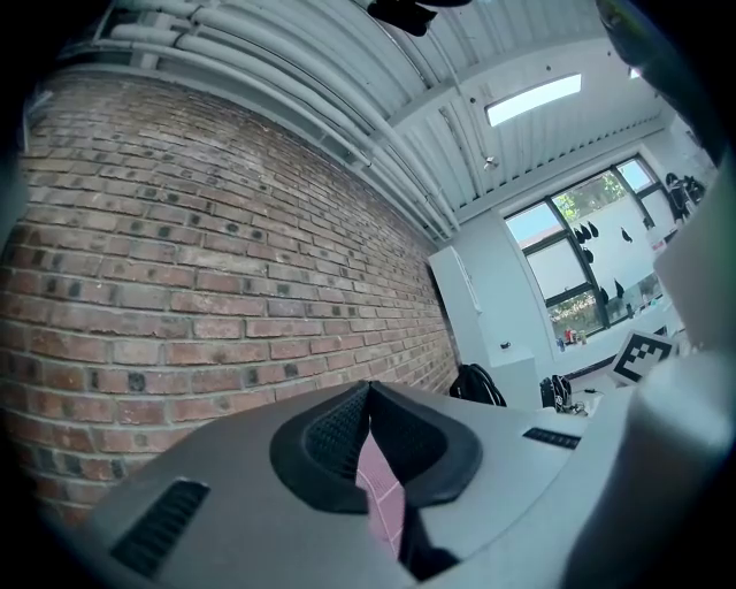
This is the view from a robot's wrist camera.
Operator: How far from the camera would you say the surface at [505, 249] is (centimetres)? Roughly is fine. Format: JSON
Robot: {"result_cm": 206}
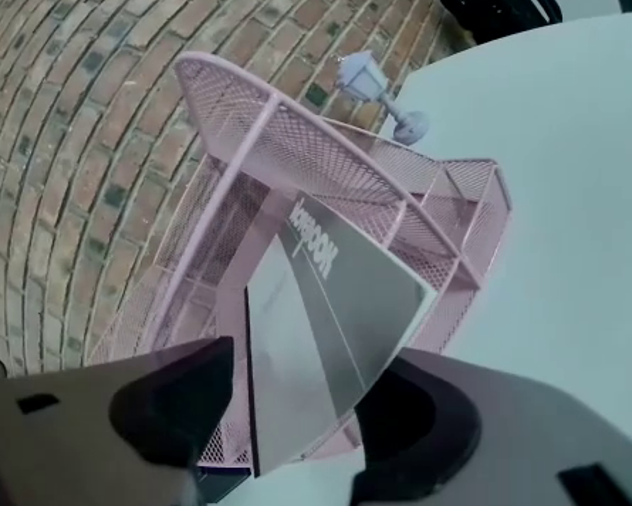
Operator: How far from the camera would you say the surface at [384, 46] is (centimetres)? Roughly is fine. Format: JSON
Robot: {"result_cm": 39}
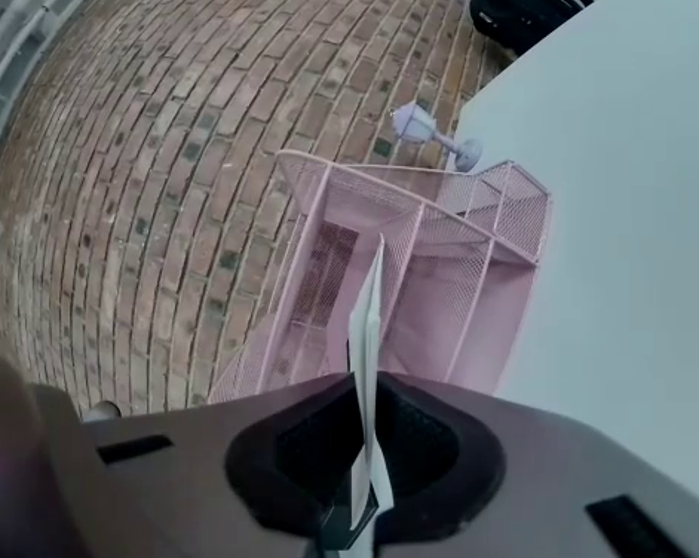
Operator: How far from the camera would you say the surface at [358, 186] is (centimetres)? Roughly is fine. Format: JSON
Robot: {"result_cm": 17}
